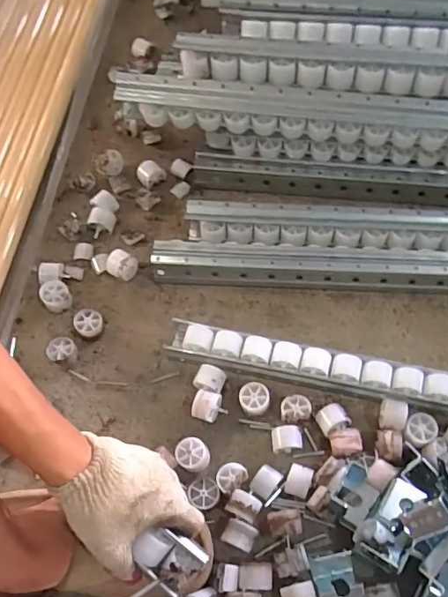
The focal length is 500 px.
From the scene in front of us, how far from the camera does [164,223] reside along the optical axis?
2.491ft

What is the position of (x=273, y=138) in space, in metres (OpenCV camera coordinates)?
(0.069, -0.204, 0.728)

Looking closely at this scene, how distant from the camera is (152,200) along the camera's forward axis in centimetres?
77.2

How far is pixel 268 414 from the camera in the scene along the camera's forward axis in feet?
1.934

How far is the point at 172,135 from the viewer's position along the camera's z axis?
846 mm

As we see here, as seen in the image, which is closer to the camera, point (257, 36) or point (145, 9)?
point (257, 36)

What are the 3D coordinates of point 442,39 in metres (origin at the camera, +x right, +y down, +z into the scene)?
(0.272, -0.310, 0.684)

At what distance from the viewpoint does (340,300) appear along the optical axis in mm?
675

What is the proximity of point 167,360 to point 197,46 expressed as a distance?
1.286 ft

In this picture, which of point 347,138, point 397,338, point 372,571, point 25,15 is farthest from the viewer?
point 25,15

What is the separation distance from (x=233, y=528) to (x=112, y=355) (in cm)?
27.4

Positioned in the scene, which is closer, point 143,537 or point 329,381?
point 143,537

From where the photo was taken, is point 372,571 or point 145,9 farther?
point 145,9

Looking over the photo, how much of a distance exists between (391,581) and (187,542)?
0.702 ft

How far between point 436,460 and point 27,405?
0.416 metres

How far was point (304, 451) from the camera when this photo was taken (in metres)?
0.556

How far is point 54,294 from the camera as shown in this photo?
2.217ft

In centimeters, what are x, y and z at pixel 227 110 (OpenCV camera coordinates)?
(0.6, -22.7, 69.6)

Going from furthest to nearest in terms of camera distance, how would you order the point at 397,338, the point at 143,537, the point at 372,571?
the point at 397,338, the point at 372,571, the point at 143,537

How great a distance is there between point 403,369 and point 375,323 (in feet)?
0.324

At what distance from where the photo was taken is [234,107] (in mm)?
698

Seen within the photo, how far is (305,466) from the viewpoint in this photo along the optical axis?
1.770 ft

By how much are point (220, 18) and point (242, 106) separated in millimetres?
146
